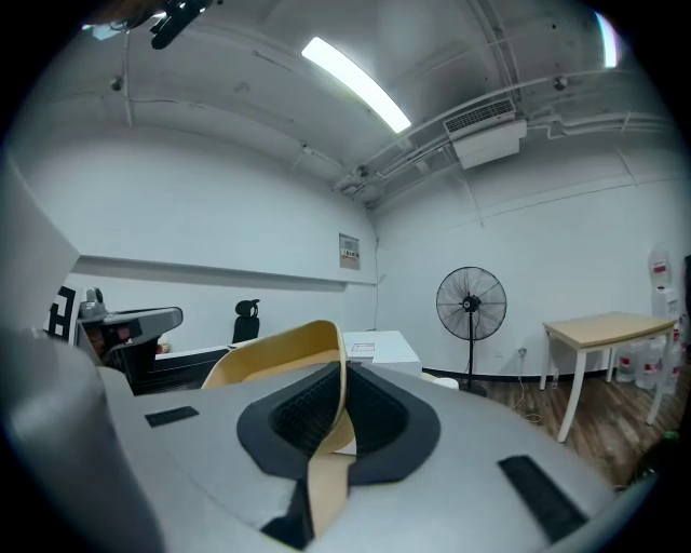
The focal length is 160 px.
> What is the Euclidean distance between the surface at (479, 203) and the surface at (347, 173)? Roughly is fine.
197 centimeters.
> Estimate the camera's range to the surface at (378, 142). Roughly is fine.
187 centimeters.
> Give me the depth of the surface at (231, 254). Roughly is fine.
143 centimeters.
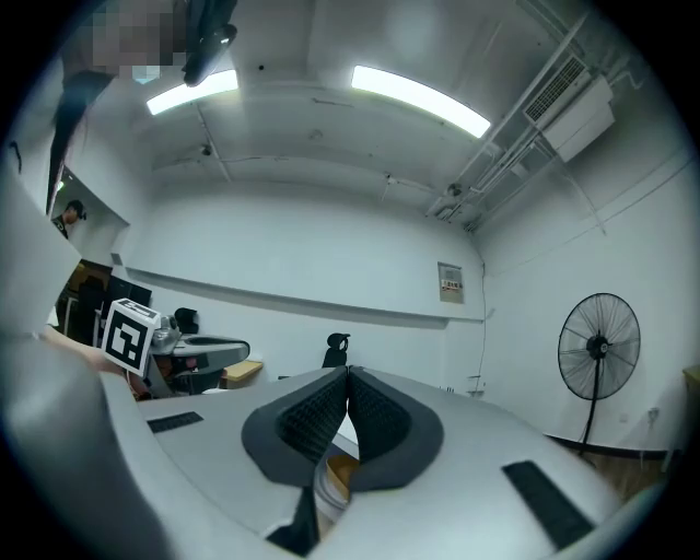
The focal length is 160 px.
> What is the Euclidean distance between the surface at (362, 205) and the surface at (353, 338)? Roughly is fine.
176 centimeters.
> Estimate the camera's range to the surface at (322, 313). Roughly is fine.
183 centimeters.
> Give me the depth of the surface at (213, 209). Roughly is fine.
178 centimeters.
